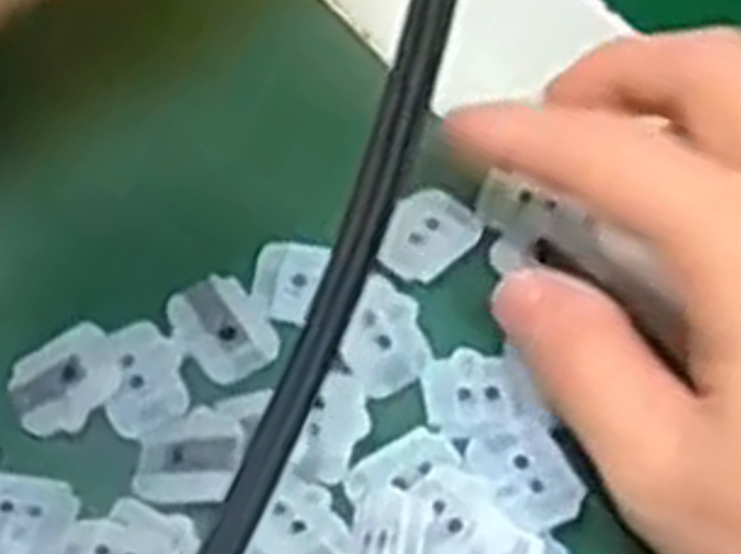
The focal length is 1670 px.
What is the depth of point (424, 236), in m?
0.332
